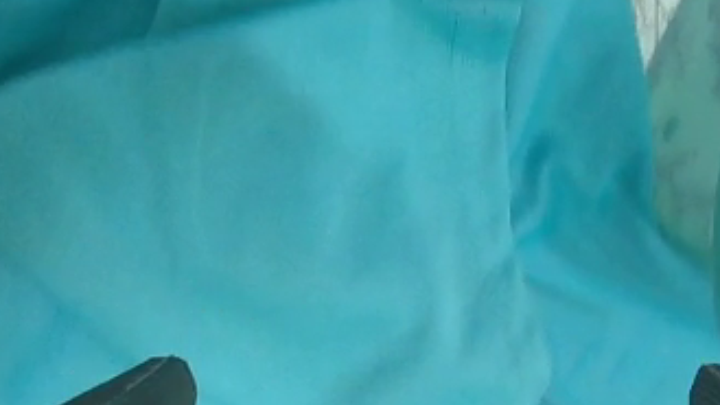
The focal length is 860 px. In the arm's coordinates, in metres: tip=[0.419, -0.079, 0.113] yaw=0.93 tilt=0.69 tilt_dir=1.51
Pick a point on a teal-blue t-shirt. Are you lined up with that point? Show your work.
Teal-blue t-shirt: pixel (224, 55)
Going straight down, the gripper lands at: (247, 211)
Error right in the picture ~ 0.000 m
Error up in the picture ~ 0.036 m
Picture right, in the arm's axes = (cos(yaw), sin(yaw)) = (cos(0.93), sin(0.93)) = (0.598, 0.802)
Picture up, in the arm's axes = (-sin(yaw), cos(yaw)) = (-0.802, 0.598)
Move = error right * picture right + error up * picture up = 0.000 * (0.598, 0.802) + 0.036 * (-0.802, 0.598) = (-0.029, 0.022) m
Target = tip + move = (0.419, -0.079) + (-0.029, 0.022) = (0.390, -0.057) m
Distance to move = sqrt((-0.029)**2 + 0.022**2) = 0.036 m
Lined up (within 0.02 m)? 0.036 >= 0.02, so no
